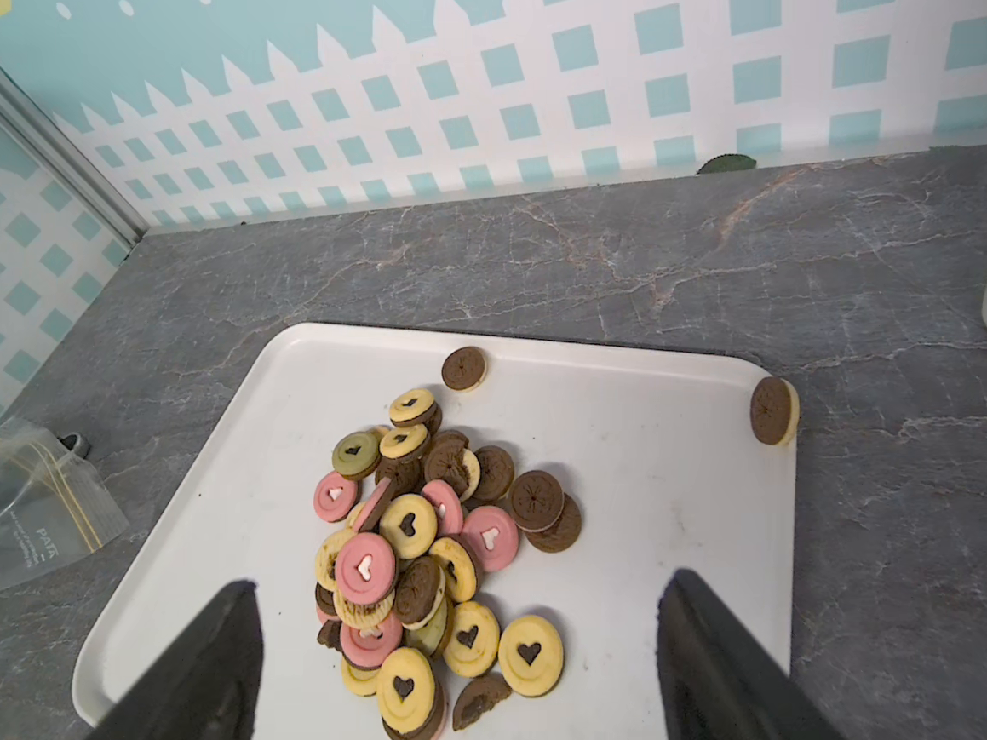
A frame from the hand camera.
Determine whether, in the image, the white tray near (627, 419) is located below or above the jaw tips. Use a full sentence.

In the image, the white tray near (627, 419) is above the jaw tips.

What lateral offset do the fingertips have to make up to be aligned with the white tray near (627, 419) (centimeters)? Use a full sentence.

To line the gripper up with the white tray near (627, 419), it needs to move 9.9 cm right.

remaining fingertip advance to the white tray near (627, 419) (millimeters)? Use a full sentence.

The forward distance from the fingertips along the tool axis to the white tray near (627, 419) is 202 mm.

